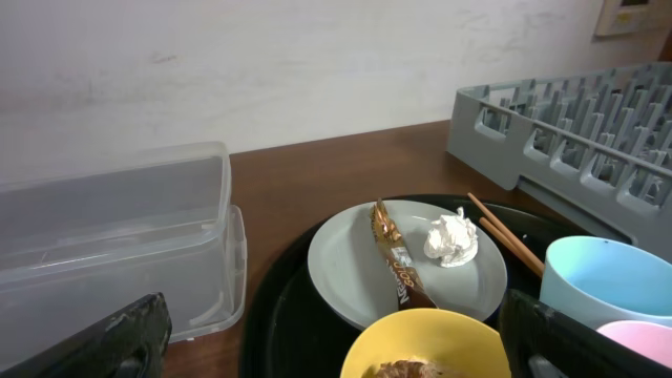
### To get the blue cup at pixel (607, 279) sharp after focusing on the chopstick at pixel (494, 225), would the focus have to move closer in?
Yes

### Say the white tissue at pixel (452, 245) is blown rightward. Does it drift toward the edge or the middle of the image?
The edge

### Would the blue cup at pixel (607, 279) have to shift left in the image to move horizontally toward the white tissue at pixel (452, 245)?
Yes

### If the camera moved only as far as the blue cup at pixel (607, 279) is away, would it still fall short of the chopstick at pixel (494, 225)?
Yes

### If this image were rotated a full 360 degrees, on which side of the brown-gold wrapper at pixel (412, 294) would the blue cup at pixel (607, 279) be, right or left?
Right

